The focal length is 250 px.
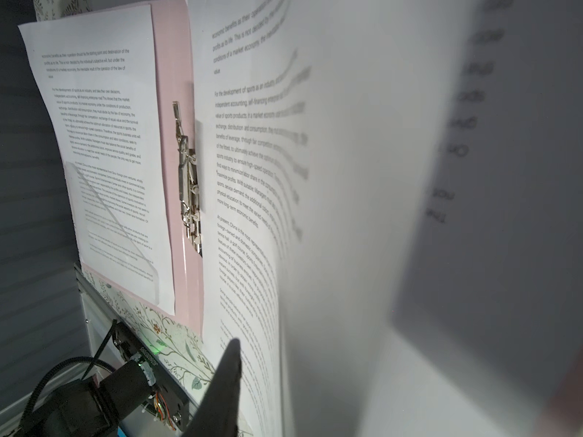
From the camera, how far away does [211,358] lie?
0.274 metres

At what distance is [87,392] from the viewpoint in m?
0.305

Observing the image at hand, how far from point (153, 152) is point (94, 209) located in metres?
0.170

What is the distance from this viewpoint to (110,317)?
17.69 inches

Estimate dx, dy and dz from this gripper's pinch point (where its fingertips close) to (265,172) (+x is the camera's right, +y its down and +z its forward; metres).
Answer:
(-0.006, -0.077, 0.068)

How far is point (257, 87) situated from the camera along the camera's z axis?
5.82 inches

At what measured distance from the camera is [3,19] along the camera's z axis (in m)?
0.312

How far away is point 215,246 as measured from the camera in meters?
0.215

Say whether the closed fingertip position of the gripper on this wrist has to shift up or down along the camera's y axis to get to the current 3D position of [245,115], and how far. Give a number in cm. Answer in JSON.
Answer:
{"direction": "up", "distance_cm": 11.3}

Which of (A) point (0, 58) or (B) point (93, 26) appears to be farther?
(A) point (0, 58)

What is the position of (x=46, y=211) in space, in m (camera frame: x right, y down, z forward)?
(-0.482, -0.014, 0.429)

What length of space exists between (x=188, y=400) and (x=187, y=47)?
1.337 ft

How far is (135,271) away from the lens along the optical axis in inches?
12.15

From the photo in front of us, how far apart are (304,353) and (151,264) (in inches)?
8.42

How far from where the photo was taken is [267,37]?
134mm

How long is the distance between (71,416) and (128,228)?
0.228 m

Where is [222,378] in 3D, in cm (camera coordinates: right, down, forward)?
(-2.1, 4.4, 7.1)

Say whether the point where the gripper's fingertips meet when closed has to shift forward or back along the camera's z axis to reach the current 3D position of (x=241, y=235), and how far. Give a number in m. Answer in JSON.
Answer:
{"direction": "forward", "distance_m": 0.097}

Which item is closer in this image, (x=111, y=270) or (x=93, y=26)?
(x=93, y=26)

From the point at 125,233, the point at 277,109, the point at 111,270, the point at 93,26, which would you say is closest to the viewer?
the point at 277,109

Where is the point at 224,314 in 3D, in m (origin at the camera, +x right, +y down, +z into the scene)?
(-0.067, 0.088, 0.236)

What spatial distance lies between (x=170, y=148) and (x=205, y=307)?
15.7cm

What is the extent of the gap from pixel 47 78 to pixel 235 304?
33.8cm

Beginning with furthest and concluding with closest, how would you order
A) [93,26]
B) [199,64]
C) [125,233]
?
[125,233] > [93,26] > [199,64]

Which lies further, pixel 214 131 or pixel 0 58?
pixel 0 58

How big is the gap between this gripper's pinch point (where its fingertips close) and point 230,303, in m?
0.141

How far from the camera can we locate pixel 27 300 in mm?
449
